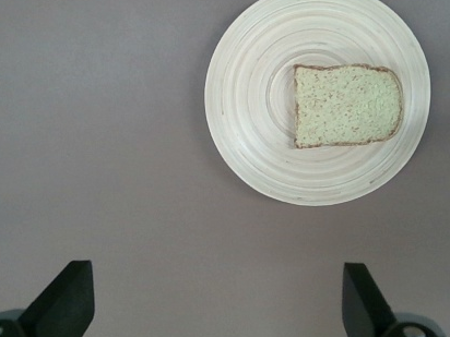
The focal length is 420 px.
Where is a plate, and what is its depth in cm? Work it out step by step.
Position in the image: (315, 24)
Edges: (205, 94), (429, 94)
Size in pixels = 429 - 205 = 224 px
True size ≈ 30.2 cm
Distance from the camera = focal length × true size / size in pixels = 420 × 30.2 / 224 = 56.6 cm
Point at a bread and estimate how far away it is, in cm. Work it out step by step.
Position in the image: (346, 104)
Edges: (296, 106), (402, 106)
Size in pixels = 402 - 296 = 106 px
True size ≈ 14.1 cm
Distance from the camera = focal length × true size / size in pixels = 420 × 14.1 / 106 = 55.9 cm
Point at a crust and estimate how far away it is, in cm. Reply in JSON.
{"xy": [298, 65], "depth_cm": 59.1}
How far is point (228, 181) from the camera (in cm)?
64.4
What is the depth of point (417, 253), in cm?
64.5
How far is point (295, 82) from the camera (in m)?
0.590
